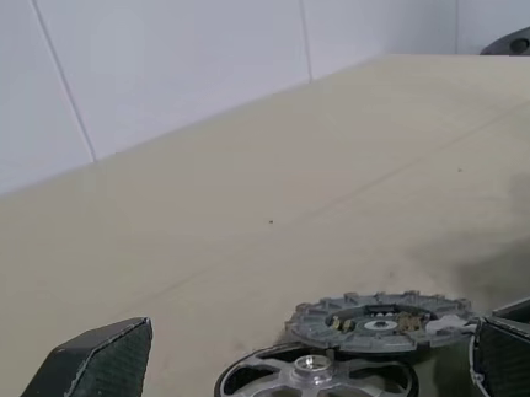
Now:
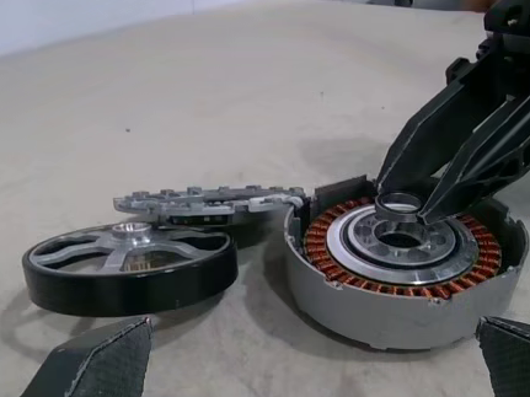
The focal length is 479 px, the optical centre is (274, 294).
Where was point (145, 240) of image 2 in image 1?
[328, 378]
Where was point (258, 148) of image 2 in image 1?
[405, 240]
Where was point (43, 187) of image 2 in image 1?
[202, 290]
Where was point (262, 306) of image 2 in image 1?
out of view
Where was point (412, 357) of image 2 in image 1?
out of view
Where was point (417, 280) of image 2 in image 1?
out of view
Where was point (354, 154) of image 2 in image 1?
[510, 245]
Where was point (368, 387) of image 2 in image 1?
out of view
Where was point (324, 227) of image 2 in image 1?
hidden
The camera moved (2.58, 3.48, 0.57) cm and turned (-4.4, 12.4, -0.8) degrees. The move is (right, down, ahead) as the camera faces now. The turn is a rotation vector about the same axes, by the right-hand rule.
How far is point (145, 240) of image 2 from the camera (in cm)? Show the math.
Match in image 1: (328, 378)
Lens distortion: small
With the camera's turn undone = (328, 378) rotated by (4.4, -12.4, 0.8) degrees = (223, 340)
Parallax in y = 340 − 240 = 100 px
Pixels from centre = 340 − 294 = 46 px
Depth = (focal length × move down − pixels from centre × move ahead) / parallax = (479 × 3.48 − 46 × 0.57) / 100 = (1666.92 − 26.22) / 100 = 1640.7 / 100 = 16.4 cm
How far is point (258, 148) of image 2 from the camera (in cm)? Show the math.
Match in image 1: (405, 240)
Lens distortion: small
With the camera's turn undone = (405, 240) rotated by (4.4, -12.4, 0.8) degrees = (300, 206)
Parallax in y = 206 − 148 = 58 px
Pixels from centre = 206 − 294 = -88 px
Depth = (focal length × move down − pixels from centre × move ahead) / parallax = (479 × 3.48 − (-88) × 0.57) / 58 = (1666.92 − (-50.16)) / 58 = 1717.08 / 58 = 29.6 cm
